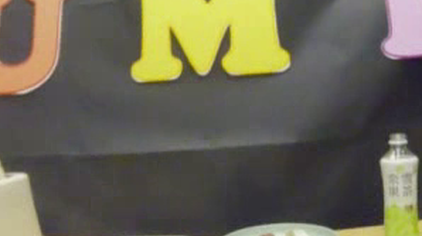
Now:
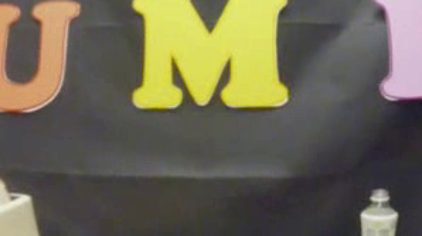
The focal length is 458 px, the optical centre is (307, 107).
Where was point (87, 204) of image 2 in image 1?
[86, 185]
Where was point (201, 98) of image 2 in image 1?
[202, 67]
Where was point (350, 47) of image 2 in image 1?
[348, 11]
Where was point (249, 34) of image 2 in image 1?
[248, 1]
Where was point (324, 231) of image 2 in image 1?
[339, 195]
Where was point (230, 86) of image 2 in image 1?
[230, 54]
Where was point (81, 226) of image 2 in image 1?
[81, 209]
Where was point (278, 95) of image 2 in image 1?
[279, 60]
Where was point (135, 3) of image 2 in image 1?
out of view
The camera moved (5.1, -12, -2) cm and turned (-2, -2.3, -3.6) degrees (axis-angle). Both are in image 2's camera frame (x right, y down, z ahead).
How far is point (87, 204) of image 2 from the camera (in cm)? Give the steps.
Match in image 1: (86, 185)
Lens distortion: too large to triangulate
Estimated depth ≈ 92.7 cm
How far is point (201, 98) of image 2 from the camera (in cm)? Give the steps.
Match in image 1: (202, 67)
Lens distortion: too large to triangulate
Estimated depth ≈ 96.6 cm
